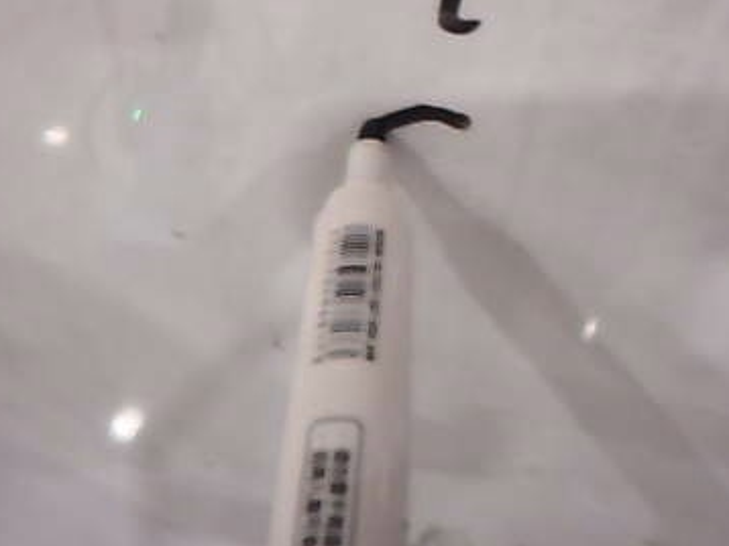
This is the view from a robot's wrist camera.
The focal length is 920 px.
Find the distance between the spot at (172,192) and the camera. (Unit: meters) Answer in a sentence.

From where the picture was taken, the spot at (172,192) is about 0.182 m away.

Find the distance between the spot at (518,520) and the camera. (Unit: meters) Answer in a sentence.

From where the picture was taken, the spot at (518,520) is about 0.192 m away.

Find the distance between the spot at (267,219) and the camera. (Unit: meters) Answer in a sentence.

From where the picture was taken, the spot at (267,219) is about 0.176 m away.

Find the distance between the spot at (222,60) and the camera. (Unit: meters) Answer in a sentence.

From where the picture was taken, the spot at (222,60) is about 0.161 m away.

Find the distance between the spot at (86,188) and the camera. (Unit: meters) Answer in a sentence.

From where the picture was taken, the spot at (86,188) is about 0.190 m away.

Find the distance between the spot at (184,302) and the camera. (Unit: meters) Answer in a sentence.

From where the picture was taken, the spot at (184,302) is about 0.196 m away.

